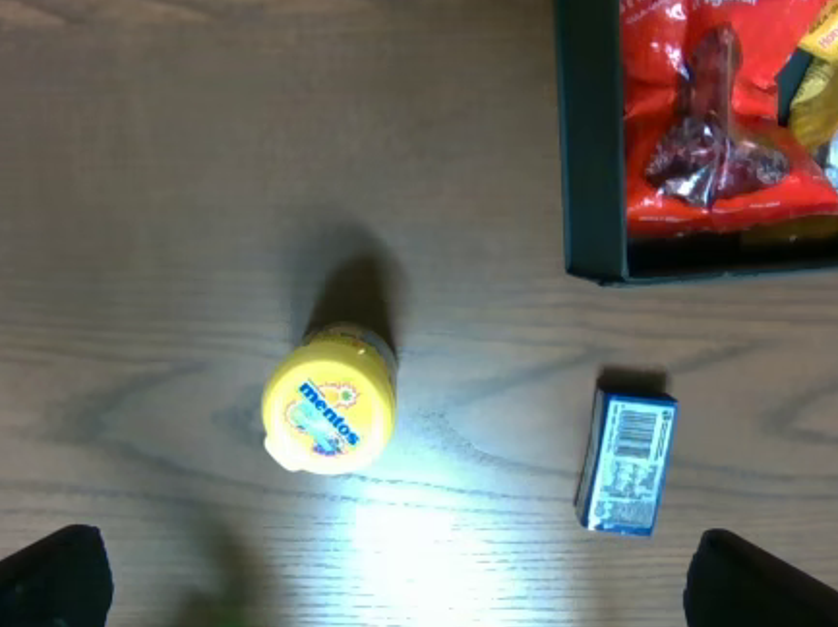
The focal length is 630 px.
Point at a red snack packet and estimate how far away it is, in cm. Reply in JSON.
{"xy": [724, 177], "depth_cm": 27.8}
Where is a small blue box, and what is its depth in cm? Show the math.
Position in the image: (633, 418)
Edge pixels: (612, 534), (638, 395)
Span in pixels = √((638 - 612)² + (534 - 395)²) = 141 px
Physical span ≈ 7.7 cm
Depth = focal length · physical span / span in pixels = 630 · 7.7 / 141 = 34.4 cm
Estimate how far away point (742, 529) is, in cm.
36.1
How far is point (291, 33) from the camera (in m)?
0.32
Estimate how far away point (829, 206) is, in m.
0.28
